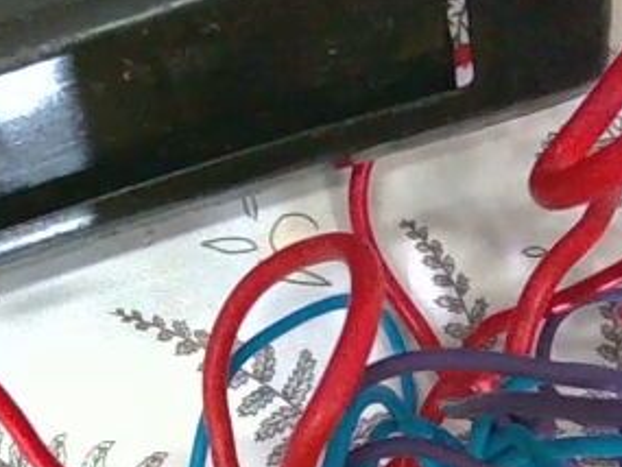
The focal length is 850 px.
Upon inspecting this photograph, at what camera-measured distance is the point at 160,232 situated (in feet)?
0.405

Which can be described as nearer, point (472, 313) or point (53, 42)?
point (53, 42)

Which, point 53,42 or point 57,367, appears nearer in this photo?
point 53,42

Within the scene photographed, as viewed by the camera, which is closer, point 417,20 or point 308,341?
point 417,20

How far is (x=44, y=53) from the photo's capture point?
7.9 cm

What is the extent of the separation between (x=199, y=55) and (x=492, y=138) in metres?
0.054

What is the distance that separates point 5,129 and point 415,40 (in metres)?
0.042

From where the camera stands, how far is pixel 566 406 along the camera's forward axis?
0.088 m

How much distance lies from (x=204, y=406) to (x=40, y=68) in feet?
0.175

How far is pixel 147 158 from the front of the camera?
90 mm

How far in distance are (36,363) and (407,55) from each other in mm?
73

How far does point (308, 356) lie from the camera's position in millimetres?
121

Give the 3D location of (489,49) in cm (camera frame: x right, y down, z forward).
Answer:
(1.8, -1.8, 8.5)

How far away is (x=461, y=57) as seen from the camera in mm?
89

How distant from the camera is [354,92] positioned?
3.47 inches

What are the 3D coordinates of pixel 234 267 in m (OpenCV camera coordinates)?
(-0.011, 0.005, 0.123)

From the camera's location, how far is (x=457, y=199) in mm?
121

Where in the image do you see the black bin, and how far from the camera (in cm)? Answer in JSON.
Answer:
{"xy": [123, 79], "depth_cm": 8.2}
